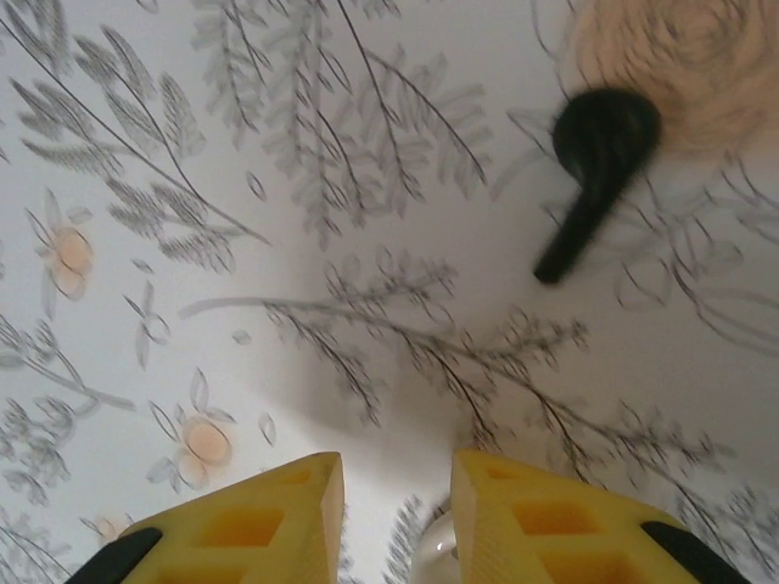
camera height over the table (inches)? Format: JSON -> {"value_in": 3.6}
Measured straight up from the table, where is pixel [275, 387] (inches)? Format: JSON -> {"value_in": 0.0}
